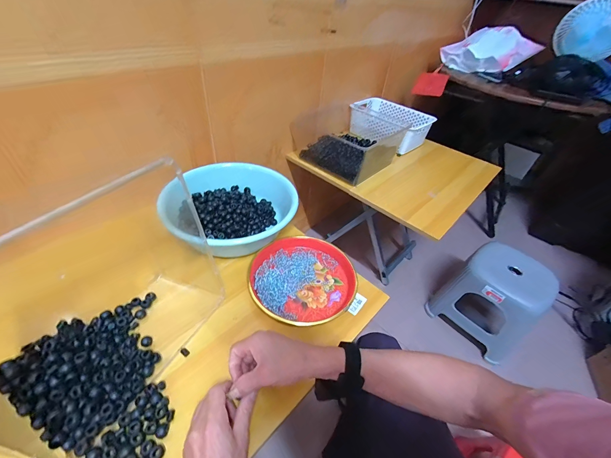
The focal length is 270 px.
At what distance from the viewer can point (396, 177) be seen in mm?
1235

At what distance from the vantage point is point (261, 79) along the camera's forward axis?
2.446ft

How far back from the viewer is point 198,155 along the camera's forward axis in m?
0.724

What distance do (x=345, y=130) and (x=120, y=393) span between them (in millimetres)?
1037

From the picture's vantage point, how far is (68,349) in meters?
0.397

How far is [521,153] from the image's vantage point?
61.16 inches

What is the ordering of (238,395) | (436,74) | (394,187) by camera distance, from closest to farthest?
1. (238,395)
2. (436,74)
3. (394,187)

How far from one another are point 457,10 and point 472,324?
1.125 meters

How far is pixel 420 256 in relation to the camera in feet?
4.146

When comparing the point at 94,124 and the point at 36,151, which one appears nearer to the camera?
the point at 36,151

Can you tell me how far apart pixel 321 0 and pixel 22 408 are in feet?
3.177

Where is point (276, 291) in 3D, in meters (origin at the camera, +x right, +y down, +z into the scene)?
(-0.056, 0.123, 0.536)

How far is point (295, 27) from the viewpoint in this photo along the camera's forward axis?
0.709m

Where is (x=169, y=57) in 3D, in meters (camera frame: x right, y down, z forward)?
(-0.282, -0.354, 0.568)

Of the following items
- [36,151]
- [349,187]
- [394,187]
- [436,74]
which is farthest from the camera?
[394,187]

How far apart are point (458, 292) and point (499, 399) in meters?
0.673

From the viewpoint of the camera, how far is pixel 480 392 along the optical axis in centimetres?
33.7

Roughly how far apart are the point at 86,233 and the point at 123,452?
416mm

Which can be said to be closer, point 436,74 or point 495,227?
point 436,74

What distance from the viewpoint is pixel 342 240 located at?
4.363 feet

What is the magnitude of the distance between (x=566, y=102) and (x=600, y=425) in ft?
3.229

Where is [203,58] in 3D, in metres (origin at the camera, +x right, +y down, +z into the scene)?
(-0.224, -0.373, 0.599)

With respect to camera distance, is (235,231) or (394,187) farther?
(394,187)
